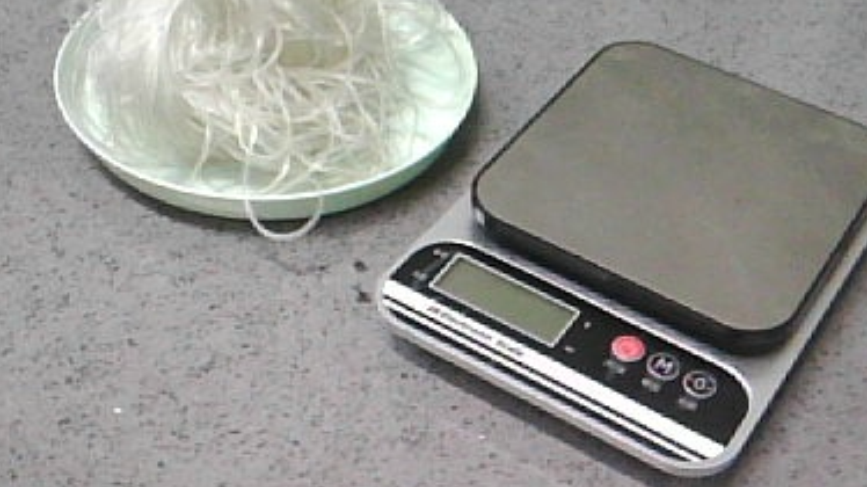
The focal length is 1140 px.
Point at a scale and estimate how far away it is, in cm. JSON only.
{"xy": [638, 270], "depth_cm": 42.0}
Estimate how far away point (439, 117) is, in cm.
49.7
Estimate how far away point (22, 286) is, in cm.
44.0
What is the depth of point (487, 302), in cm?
42.3
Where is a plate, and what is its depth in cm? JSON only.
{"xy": [441, 63], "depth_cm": 53.0}
